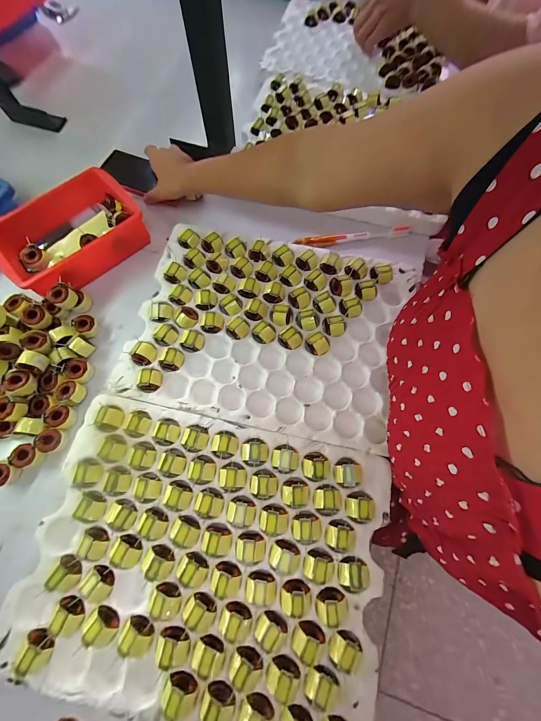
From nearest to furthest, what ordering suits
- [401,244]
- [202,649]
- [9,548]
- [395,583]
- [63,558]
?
[202,649]
[63,558]
[9,548]
[401,244]
[395,583]

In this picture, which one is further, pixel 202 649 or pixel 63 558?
pixel 63 558

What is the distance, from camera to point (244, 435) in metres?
0.343

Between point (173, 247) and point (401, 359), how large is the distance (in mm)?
370

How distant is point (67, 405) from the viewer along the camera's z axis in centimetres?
36.8

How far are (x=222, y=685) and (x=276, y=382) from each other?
0.312 metres

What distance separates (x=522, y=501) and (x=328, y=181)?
0.339 meters

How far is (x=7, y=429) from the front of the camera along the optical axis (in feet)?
1.152

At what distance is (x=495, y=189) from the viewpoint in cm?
19.7

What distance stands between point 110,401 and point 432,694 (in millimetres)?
1274

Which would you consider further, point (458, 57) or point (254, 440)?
point (458, 57)

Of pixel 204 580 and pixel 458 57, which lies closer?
pixel 204 580

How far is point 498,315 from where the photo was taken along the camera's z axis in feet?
0.647

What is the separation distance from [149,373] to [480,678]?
4.360 feet

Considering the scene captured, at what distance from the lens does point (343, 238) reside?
46.5 centimetres

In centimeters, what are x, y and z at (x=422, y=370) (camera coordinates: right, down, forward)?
(14.3, 0.9, 26.0)

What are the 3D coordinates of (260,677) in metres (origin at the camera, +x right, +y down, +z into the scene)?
(-0.010, 0.316, 0.274)

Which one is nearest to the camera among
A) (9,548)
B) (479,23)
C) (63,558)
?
(63,558)

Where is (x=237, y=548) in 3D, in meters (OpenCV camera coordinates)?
(-0.036, 0.207, 0.302)

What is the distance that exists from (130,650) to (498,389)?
398 millimetres

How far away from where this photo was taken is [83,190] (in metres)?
0.437

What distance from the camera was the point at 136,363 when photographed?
370 mm

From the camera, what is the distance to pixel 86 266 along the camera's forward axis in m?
0.421
